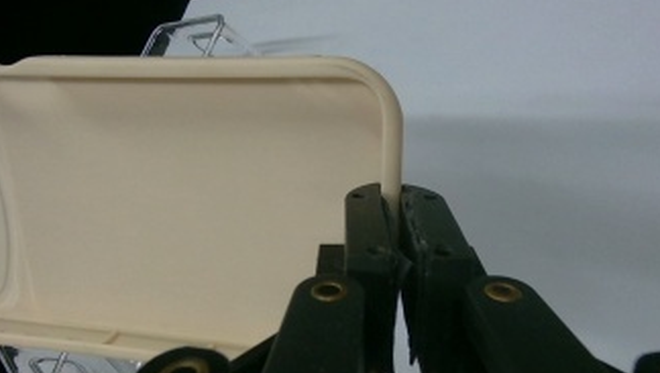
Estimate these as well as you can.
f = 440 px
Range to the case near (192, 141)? Depth: 144mm.
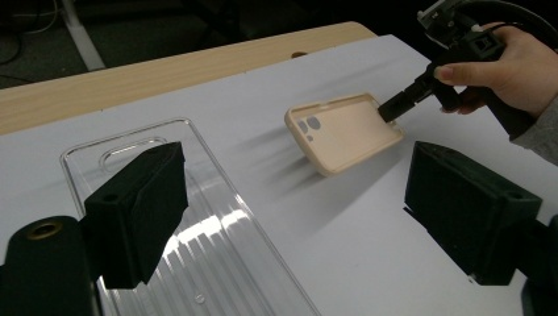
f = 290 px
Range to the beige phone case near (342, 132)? Depth: 320mm.
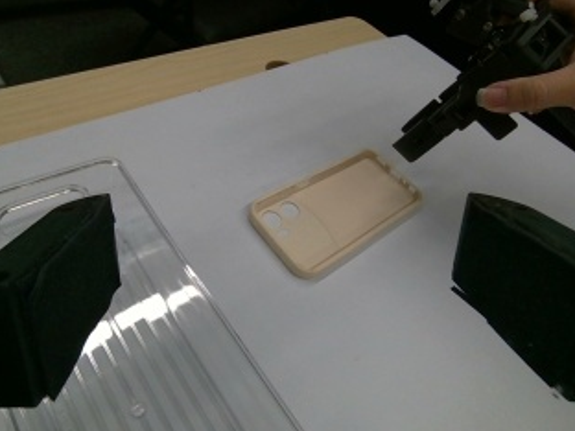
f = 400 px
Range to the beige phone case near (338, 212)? Depth: 368mm.
